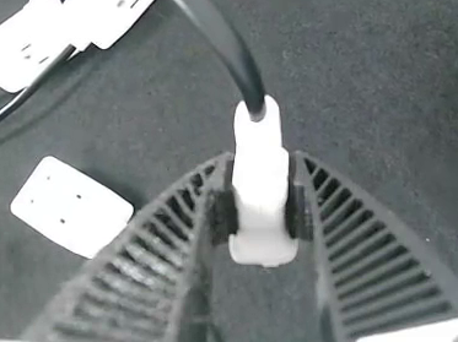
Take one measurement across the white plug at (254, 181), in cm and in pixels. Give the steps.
Physical size ≈ 1.3 cm
Endpoints: (232, 181), (289, 181)
Size in pixels = 289 - 232 = 57 px
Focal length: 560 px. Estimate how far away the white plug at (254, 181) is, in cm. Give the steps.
Depth = focal length * physical size / size in pixels = 560 * 1.3 / 57 = 12.8 cm
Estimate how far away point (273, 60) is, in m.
0.254
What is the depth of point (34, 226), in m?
0.246
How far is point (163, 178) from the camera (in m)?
0.248
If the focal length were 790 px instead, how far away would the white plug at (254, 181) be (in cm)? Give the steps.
Depth = focal length * physical size / size in pixels = 790 * 1.3 / 57 = 18.0 cm
